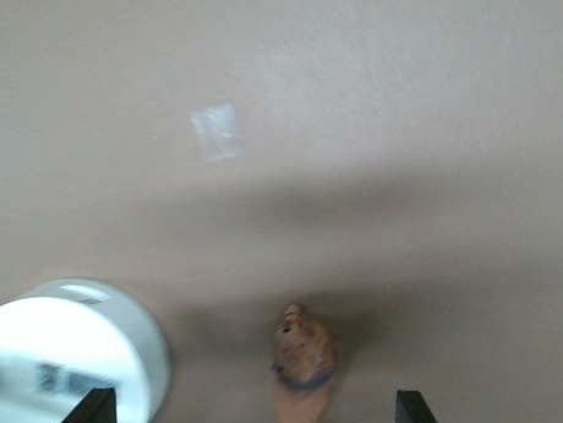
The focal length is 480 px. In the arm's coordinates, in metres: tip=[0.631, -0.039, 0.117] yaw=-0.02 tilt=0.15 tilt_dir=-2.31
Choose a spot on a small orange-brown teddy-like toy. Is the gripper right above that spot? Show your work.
Small orange-brown teddy-like toy: pixel (304, 347)
Where the gripper would land: (292, 280)
Gap right in the picture: about 0.011 m
Gap up in the picture: about -0.012 m
Picture right, in the arm's axes = (cos(yaw), sin(yaw)) = (cos(-0.02), sin(-0.02)) = (1.000, -0.020)
Picture up, in the arm's axes = (-sin(yaw), cos(yaw)) = (0.020, 1.000)
Move = gap right * picture right + gap up * picture up = 0.011 * (1.000, -0.020) + (-0.012) * (0.020, 1.000) = (0.011, -0.012) m
Target = tip + move = (0.631, -0.039) + (0.011, -0.012) = (0.642, -0.051) m
Length of the move = sqrt(0.011^2 + (-0.012)^2) = 0.016 m
Lined up (within 0.02 m)? 0.016 < 0.02, so yes
